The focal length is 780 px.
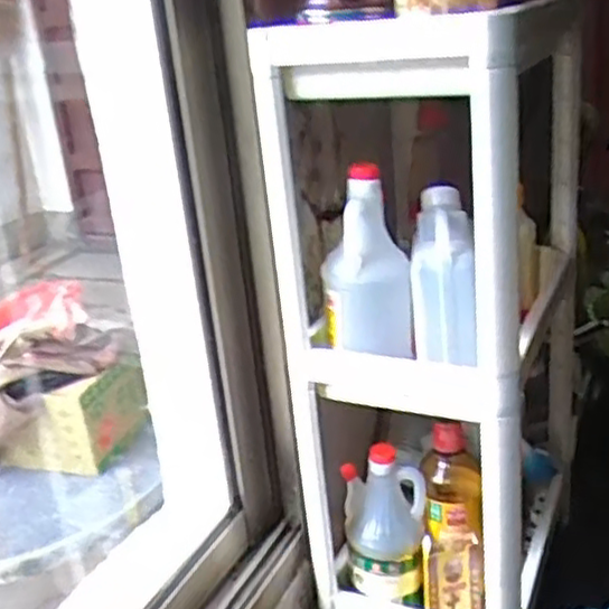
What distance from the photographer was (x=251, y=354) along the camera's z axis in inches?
31.30

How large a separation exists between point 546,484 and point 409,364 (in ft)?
1.365

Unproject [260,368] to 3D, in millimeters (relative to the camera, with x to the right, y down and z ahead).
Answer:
(-46, 67, 811)

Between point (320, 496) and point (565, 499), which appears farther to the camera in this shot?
point (565, 499)

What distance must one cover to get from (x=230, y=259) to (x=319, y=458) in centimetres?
22.9

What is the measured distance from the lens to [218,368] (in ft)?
2.564

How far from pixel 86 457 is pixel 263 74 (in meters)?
1.392

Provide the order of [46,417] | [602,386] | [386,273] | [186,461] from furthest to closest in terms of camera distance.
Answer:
[46,417]
[602,386]
[186,461]
[386,273]

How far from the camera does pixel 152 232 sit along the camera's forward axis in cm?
78.9

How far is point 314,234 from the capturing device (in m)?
0.808

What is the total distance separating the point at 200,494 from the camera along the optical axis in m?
0.898

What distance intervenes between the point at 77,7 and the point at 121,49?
3.01 inches

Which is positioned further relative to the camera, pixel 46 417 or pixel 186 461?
pixel 46 417

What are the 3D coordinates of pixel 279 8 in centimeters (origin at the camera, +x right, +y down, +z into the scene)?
(-2.2, -25.3, 65.5)

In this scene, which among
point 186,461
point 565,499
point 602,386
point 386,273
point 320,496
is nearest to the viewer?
point 386,273

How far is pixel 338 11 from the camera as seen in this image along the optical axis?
0.624 meters

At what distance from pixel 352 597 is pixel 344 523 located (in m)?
0.076

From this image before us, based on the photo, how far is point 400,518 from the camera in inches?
32.49

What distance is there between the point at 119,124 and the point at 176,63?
0.125 m

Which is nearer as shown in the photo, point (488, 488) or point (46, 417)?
point (488, 488)

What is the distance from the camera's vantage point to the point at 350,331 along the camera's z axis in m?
0.750

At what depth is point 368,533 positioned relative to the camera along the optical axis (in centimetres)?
83.1

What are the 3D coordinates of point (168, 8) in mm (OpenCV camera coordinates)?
(-114, -247, 642)
